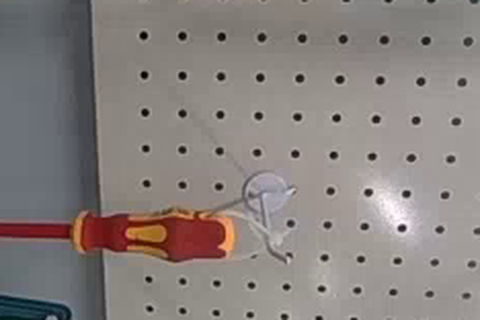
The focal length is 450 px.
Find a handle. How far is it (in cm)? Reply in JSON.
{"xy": [177, 236], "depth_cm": 26.4}
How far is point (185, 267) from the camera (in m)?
0.373
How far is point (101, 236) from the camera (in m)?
0.274
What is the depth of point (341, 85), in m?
0.326
